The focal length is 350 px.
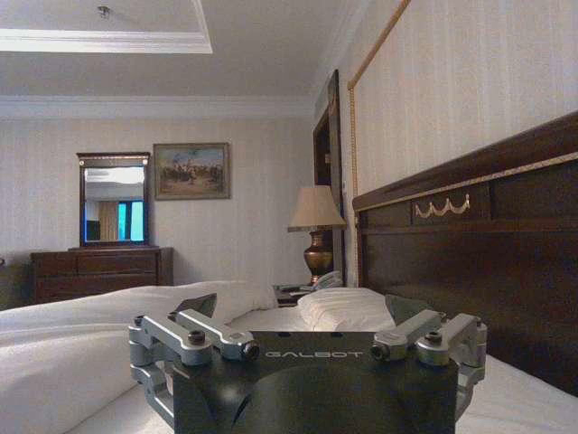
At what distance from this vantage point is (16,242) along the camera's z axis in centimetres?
355.7

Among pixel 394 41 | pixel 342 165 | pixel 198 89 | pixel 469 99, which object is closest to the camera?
pixel 469 99

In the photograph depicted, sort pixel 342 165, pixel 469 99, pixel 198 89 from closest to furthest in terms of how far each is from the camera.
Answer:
pixel 469 99, pixel 342 165, pixel 198 89

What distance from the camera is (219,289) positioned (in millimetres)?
1463

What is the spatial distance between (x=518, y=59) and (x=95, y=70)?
3.34 meters

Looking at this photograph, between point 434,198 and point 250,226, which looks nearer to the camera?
point 434,198

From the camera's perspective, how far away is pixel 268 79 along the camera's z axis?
341.9 centimetres

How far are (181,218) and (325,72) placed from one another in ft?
6.65

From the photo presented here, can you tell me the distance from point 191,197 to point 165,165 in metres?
0.44

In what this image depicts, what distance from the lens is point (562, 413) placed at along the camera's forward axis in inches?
21.29

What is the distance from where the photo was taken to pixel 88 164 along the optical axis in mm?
3623

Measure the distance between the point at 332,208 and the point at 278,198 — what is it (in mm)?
1384

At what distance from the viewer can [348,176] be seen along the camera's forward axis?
2.50 m

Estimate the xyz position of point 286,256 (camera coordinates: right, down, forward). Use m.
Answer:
(0.017, 0.385, 3.793)

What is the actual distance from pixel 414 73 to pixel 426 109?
20.0 centimetres

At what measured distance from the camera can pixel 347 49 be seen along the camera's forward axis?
2.49 meters

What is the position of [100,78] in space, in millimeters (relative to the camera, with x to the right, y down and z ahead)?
(-1719, -1324, 3275)

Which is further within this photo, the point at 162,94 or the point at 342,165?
the point at 162,94

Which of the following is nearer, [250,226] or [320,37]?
[320,37]

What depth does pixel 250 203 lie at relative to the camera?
12.446 feet

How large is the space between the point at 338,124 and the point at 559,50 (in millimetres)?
2023

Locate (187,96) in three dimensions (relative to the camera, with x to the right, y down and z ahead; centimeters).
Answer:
(-103.7, -131.6, 374.8)

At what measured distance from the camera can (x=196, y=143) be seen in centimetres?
377.4
